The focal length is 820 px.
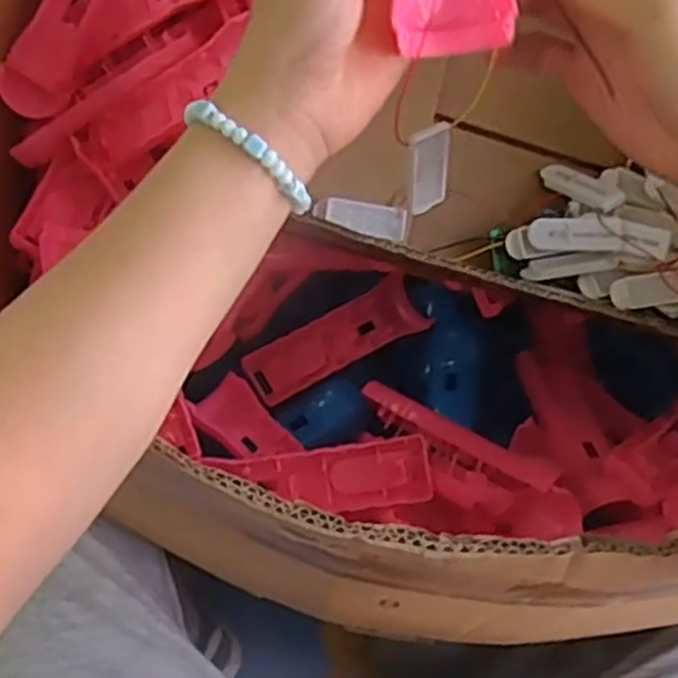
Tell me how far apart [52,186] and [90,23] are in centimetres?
11.8

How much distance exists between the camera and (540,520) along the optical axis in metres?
0.529

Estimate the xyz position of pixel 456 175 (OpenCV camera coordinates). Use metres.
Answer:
(0.076, -0.105, 0.536)

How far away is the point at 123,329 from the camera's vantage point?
1.024 ft

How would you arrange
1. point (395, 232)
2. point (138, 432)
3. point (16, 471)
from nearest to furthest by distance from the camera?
point (16, 471) < point (138, 432) < point (395, 232)

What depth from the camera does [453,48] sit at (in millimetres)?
354

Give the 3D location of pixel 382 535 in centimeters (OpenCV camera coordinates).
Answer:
(1.7, 8.0, 33.5)

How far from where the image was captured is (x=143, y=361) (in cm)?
31.7

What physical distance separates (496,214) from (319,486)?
211mm

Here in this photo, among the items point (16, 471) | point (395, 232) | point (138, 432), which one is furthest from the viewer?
point (395, 232)

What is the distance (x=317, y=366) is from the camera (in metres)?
0.623

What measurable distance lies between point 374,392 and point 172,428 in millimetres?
156

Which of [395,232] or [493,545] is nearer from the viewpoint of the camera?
[493,545]

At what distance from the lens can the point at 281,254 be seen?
24.33 inches

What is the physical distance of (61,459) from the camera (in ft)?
0.991

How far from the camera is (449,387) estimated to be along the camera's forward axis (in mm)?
641

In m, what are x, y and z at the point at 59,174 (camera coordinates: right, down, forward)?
(-0.205, -0.121, 0.591)

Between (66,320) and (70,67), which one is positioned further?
(70,67)

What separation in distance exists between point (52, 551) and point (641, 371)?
0.497m

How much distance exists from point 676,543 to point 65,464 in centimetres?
24.7

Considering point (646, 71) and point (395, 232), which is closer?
point (646, 71)

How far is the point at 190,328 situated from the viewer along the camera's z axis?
1.073 ft

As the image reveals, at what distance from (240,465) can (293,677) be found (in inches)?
22.82
